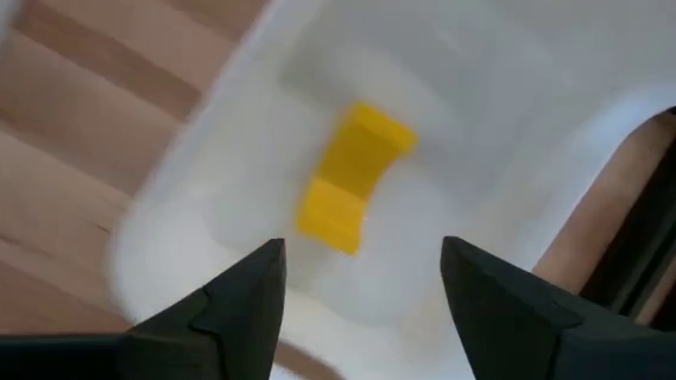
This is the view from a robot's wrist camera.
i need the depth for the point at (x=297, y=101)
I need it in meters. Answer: 0.190
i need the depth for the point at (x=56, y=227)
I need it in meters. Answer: 0.180
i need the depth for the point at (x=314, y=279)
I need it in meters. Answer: 0.204
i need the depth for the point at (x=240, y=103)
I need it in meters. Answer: 0.187
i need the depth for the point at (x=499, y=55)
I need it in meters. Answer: 0.201
